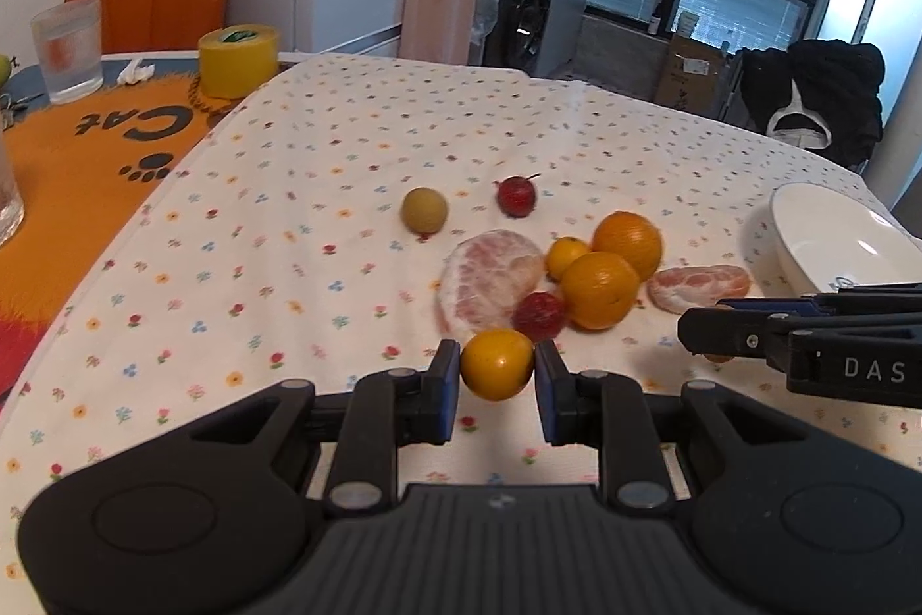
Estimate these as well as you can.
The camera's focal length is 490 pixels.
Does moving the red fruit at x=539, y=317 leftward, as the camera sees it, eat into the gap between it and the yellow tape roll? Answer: yes
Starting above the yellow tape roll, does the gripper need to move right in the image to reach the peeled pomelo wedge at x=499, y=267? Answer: yes
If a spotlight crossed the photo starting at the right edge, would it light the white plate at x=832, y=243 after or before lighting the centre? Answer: before
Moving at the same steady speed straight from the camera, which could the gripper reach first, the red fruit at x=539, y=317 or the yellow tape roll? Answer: the red fruit
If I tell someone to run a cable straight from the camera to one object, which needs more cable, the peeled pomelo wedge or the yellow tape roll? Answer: the yellow tape roll
